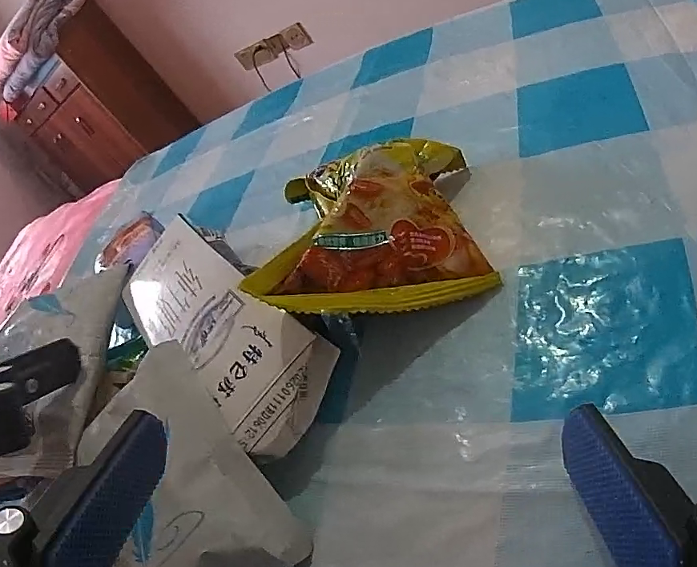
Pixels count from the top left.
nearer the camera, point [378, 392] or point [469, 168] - Point [378, 392]
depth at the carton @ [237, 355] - 0.17 m
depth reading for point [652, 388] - 0.11 m
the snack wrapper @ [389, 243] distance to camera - 0.17 m
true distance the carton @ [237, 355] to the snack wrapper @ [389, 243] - 0.07 m
